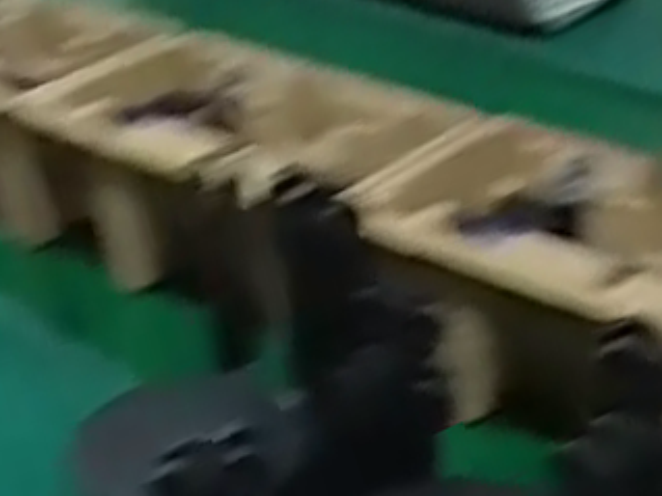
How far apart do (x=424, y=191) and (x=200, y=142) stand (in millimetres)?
124

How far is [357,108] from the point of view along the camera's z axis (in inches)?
33.64

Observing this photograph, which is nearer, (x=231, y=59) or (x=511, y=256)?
(x=511, y=256)

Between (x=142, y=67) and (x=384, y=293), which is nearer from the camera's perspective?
(x=384, y=293)

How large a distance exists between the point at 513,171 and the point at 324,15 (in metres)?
0.546

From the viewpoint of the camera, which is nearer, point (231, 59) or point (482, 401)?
point (482, 401)

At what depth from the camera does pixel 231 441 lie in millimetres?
509

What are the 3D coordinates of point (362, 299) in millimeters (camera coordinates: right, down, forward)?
(12, 20, 560)

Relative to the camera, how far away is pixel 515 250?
686 mm

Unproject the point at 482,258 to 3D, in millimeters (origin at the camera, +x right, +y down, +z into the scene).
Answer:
(71, 5, 686)

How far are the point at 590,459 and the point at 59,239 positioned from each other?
21.20 inches

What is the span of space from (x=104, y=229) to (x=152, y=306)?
5.4 cm

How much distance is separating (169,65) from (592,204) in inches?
10.61

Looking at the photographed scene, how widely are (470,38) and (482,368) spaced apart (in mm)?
546

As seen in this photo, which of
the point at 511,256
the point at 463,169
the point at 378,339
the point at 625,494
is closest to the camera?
the point at 625,494

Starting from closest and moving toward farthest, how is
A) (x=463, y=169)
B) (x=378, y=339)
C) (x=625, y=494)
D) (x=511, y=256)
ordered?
(x=625, y=494), (x=378, y=339), (x=511, y=256), (x=463, y=169)

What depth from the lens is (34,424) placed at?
0.738 metres

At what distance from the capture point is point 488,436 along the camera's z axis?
74.0cm

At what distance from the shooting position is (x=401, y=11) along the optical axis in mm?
1236

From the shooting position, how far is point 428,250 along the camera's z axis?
2.292ft

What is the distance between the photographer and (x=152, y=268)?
2.770 feet

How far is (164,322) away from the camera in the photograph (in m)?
0.855

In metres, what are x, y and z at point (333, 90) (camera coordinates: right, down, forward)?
(0.001, -0.093, 0.860)
